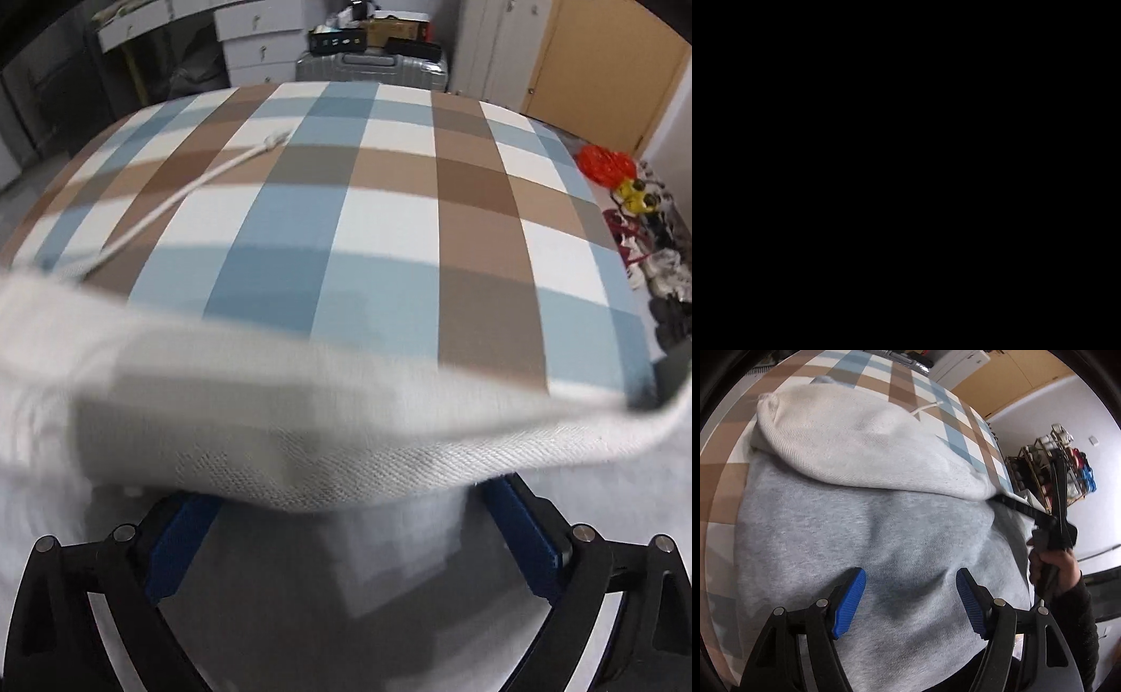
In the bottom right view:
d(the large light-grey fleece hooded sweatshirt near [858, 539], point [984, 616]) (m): 0.101
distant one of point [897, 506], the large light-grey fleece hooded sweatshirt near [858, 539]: point [897, 506]
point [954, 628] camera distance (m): 0.132
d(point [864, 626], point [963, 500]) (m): 0.179
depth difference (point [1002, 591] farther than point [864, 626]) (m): 0.088
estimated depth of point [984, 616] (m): 0.069
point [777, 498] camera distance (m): 0.091
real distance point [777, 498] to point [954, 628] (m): 0.189
